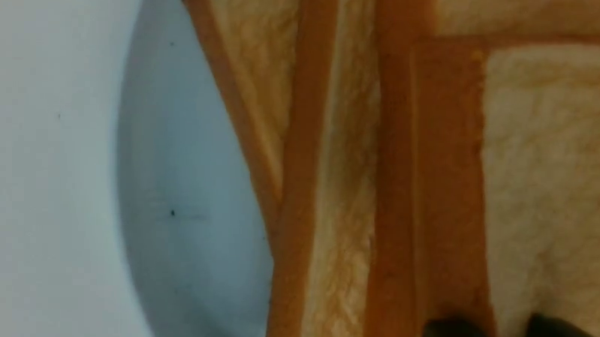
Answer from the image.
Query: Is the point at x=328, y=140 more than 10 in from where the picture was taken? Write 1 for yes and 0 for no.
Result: 0
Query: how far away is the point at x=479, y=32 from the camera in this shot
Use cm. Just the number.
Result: 12.1
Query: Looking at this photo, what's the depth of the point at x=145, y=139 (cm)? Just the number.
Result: 15.4
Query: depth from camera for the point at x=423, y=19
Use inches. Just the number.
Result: 4.8
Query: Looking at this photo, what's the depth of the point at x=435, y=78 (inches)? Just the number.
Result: 4.6
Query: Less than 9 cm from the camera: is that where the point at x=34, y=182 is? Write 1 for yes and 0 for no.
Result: 0
